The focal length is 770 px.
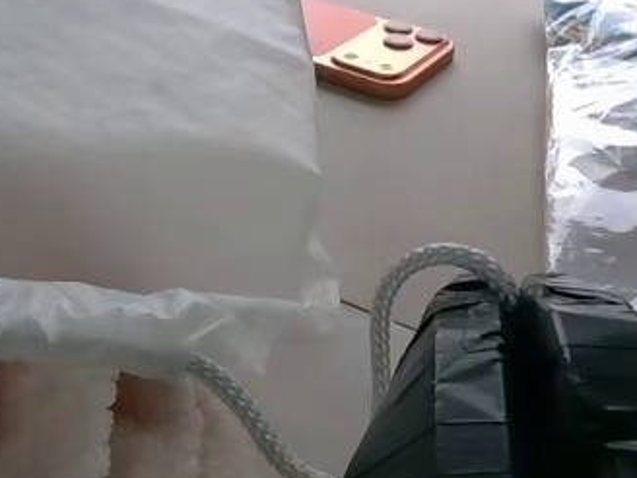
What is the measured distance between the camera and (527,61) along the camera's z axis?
39.4 centimetres

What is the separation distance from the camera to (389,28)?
415mm

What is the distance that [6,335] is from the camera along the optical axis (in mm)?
103

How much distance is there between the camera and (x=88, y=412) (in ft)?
0.471

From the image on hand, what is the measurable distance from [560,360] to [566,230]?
0.215 metres

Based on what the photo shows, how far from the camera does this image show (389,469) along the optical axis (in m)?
0.062

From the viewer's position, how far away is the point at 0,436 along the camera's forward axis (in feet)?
0.484

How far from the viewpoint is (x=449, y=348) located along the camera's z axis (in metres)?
0.074

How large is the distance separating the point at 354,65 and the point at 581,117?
4.54 inches

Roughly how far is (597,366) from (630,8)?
0.370m

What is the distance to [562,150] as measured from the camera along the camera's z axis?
0.312 meters

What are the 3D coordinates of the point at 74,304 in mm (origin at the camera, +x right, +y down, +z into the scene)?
(-31, 8, 106)

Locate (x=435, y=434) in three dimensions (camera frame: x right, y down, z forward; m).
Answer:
(0.010, 0.016, 0.063)

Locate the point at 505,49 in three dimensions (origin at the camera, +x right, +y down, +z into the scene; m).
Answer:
(0.100, -0.102, 0.409)

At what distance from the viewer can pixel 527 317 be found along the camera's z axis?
0.265ft
